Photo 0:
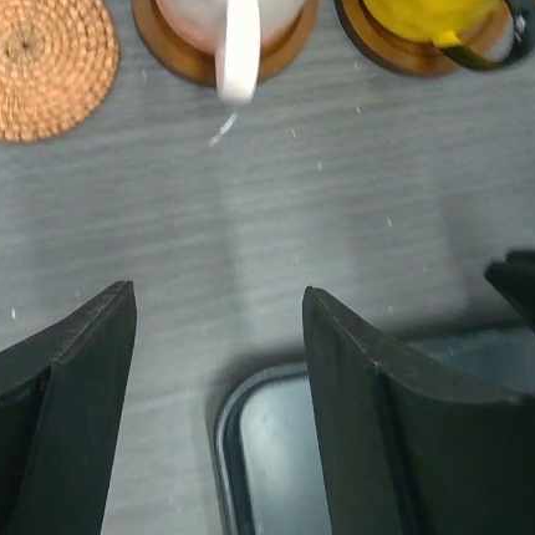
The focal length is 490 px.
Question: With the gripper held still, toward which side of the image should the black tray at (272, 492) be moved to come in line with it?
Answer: left

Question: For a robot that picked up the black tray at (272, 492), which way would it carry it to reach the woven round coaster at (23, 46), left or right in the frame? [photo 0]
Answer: left

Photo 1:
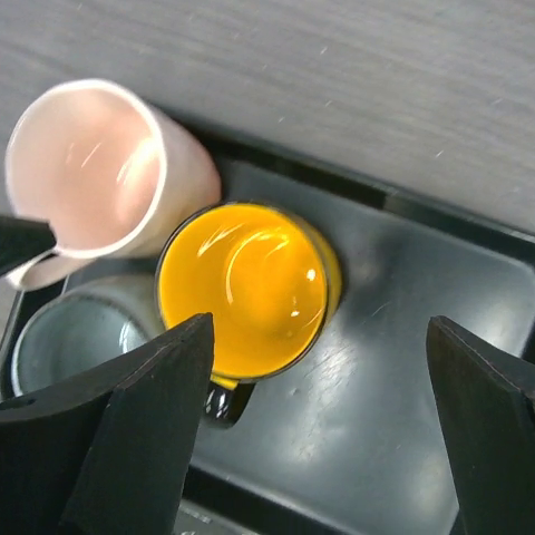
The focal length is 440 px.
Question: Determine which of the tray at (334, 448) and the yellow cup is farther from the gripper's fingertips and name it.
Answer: tray

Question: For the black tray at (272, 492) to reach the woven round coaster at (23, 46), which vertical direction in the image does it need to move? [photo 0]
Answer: up

